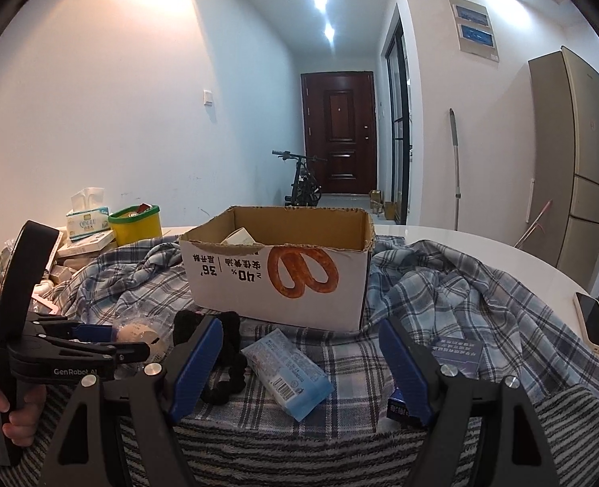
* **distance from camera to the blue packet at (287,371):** 0.171 meters
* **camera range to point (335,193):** 4.163 meters
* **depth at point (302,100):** 3.665 meters
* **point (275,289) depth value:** 0.244 meters
